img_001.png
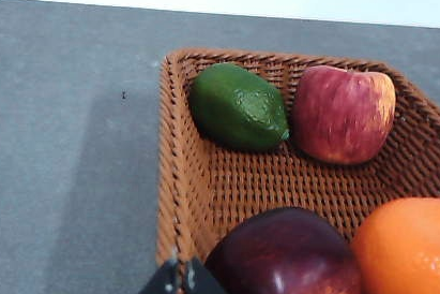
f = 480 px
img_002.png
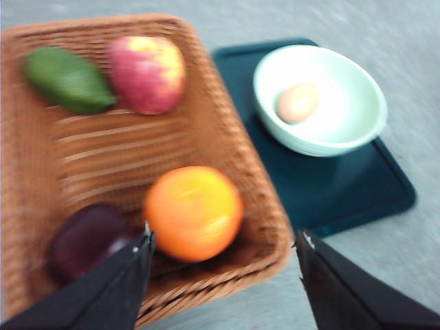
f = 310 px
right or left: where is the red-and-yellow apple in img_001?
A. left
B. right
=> B
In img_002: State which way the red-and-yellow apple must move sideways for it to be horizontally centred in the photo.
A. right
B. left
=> A
